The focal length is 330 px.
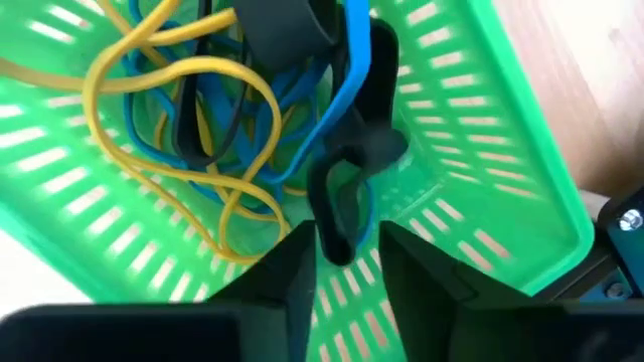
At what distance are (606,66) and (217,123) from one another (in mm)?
166

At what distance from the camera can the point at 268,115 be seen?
4.22 inches

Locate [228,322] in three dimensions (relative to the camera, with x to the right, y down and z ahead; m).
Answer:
(-0.009, 0.015, 0.033)

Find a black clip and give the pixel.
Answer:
[340,205]

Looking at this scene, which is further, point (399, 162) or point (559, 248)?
point (399, 162)

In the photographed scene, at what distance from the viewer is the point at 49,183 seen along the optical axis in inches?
3.11

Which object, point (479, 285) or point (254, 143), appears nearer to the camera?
point (479, 285)

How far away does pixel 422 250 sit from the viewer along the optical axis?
0.081 m

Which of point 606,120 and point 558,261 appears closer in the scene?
point 558,261

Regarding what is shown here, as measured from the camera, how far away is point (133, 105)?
4.42 inches

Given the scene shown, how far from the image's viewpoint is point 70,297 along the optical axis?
133 mm

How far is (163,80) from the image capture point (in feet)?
0.290

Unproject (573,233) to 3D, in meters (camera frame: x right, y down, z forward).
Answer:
(0.072, 0.016, 0.092)

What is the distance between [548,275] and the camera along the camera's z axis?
94 mm

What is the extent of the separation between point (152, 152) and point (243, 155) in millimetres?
31

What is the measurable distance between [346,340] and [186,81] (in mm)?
102

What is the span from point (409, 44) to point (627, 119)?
128 mm

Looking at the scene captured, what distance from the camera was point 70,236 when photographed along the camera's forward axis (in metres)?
0.077
